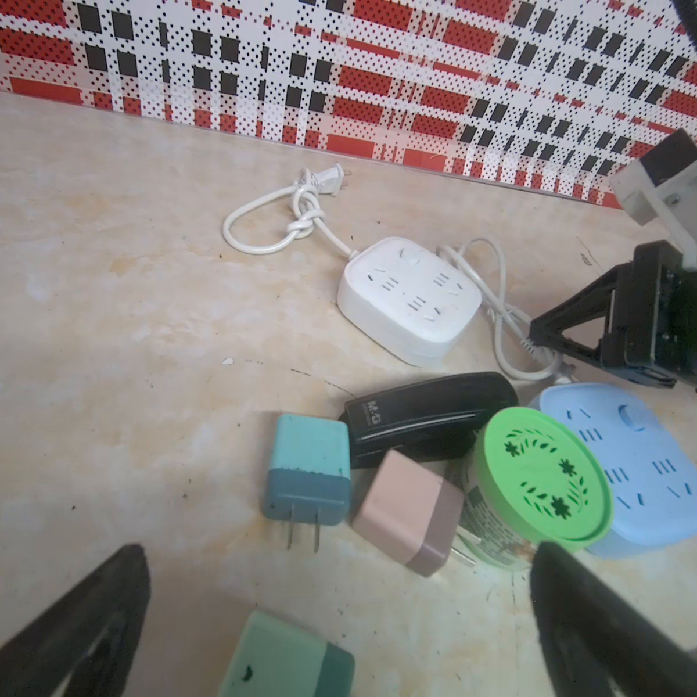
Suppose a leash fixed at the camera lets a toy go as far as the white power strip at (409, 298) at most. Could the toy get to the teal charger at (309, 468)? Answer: Yes
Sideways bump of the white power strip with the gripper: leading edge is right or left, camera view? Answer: Right
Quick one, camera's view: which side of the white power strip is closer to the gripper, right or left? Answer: Left
